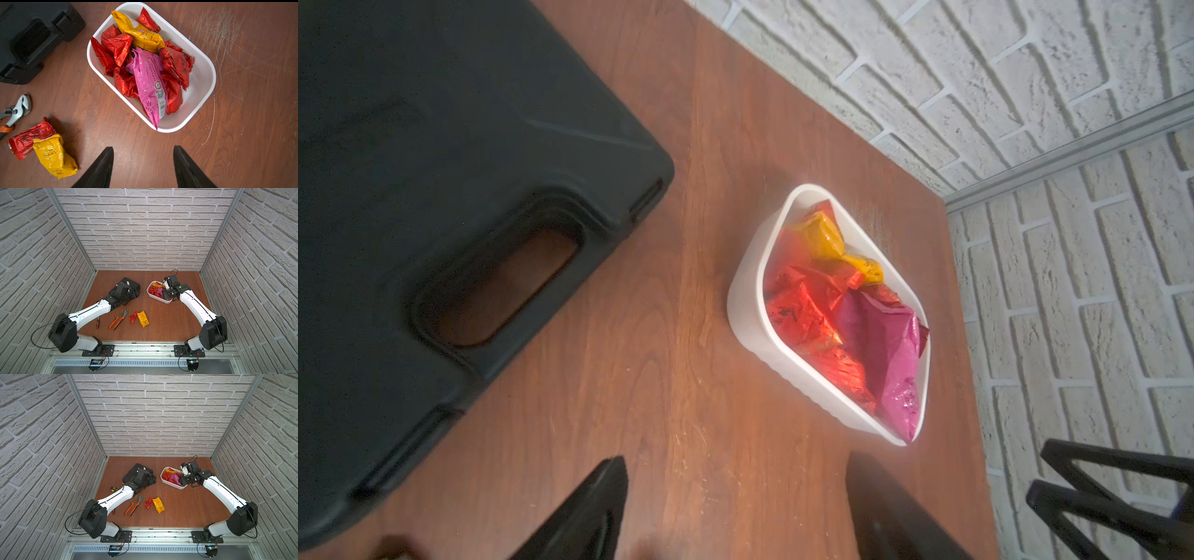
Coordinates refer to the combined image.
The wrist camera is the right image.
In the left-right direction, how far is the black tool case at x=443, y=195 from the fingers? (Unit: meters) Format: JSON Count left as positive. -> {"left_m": 0.134}
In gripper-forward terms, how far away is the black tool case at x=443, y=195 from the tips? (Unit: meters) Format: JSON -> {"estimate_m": 0.083}
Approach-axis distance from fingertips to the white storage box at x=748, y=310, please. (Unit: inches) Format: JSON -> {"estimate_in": 5.9}
